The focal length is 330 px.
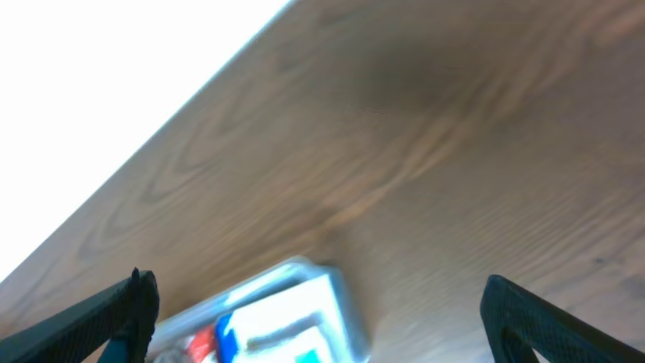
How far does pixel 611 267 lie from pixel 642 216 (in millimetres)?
52

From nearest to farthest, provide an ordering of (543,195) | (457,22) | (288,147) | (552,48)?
1. (543,195)
2. (552,48)
3. (457,22)
4. (288,147)

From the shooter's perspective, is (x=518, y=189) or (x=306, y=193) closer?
(x=518, y=189)

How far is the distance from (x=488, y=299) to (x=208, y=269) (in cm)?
45.7

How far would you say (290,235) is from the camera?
1.427 ft

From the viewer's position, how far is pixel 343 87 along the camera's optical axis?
1.461 ft

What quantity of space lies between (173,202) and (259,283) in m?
0.219

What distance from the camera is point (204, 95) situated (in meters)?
0.563

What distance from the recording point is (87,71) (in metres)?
0.447

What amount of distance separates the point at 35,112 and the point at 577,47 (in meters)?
0.682

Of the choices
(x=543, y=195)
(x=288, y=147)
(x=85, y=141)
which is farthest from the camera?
(x=85, y=141)

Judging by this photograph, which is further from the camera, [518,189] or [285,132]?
[285,132]

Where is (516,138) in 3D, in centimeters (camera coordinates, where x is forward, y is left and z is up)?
(33.9, -20.6, 4.3)

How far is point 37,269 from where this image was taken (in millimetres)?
686

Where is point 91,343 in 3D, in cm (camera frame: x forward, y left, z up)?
(6.9, 4.9, -3.5)

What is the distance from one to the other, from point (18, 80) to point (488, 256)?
23.70 inches

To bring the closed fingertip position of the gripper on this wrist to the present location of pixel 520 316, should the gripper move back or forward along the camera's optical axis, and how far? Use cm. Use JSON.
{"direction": "back", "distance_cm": 1.7}

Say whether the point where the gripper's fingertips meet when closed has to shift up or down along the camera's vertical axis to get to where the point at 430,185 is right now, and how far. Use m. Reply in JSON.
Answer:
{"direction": "up", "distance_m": 0.029}

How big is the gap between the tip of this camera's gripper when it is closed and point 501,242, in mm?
297

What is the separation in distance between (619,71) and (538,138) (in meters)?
0.092

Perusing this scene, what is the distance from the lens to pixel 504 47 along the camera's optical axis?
36.2 cm

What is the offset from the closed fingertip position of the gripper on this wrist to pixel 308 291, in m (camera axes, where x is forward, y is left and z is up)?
(0.278, 0.012, -0.093)

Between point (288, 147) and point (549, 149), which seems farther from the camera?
point (288, 147)

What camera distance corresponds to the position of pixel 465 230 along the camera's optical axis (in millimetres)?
344

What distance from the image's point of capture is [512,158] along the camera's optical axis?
1.107 ft

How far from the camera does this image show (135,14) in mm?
418

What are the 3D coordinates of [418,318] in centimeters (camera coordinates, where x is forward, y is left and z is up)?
(34.7, -10.6, -14.7)
